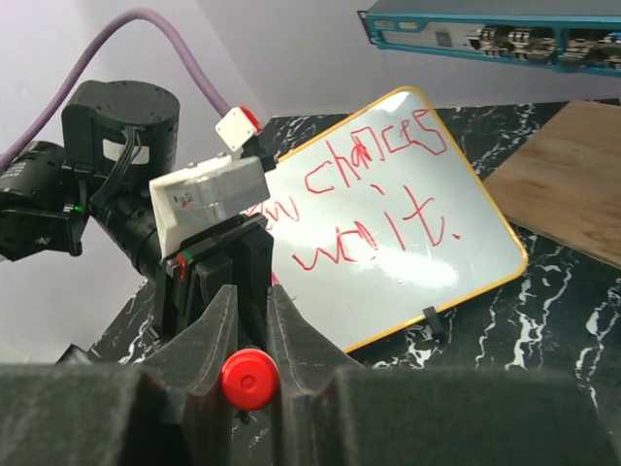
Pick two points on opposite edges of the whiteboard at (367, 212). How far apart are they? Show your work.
Actual size ≈ 26.5 cm
Endpoints: (321, 135), (425, 308)
Size in pixels = √((425 − 321)² + (308 − 135)²) = 202 px
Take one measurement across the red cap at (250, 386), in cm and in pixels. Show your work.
Actual size ≈ 1.2 cm
Endpoints: (250, 349), (250, 410)
Size in pixels = 410 − 349 = 61 px
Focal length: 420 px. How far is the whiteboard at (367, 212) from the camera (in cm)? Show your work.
Depth = focal length × actual size ÷ size in pixels = 420 × 26.5 ÷ 202 = 55.1 cm
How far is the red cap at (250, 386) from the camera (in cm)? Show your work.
Depth = focal length × actual size ÷ size in pixels = 420 × 1.2 ÷ 61 = 8.3 cm
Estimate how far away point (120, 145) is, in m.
0.257
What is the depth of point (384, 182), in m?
0.542
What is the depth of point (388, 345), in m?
0.531
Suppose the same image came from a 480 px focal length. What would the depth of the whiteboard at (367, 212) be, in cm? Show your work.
Depth = focal length × actual size ÷ size in pixels = 480 × 26.5 ÷ 202 = 63.0 cm
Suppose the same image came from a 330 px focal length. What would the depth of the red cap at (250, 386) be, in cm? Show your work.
Depth = focal length × actual size ÷ size in pixels = 330 × 1.2 ÷ 61 = 6.5 cm
